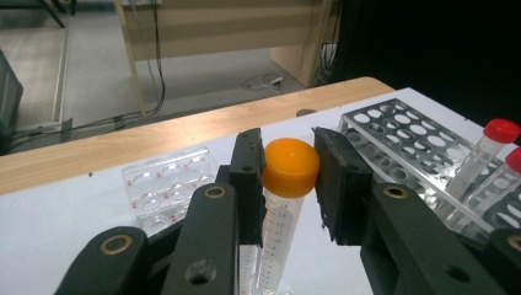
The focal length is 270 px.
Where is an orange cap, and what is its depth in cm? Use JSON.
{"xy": [290, 173], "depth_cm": 9.2}
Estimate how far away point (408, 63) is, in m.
1.168
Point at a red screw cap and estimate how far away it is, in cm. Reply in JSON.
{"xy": [501, 130], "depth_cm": 21.1}
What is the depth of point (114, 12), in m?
3.142
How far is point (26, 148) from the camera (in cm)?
129.4
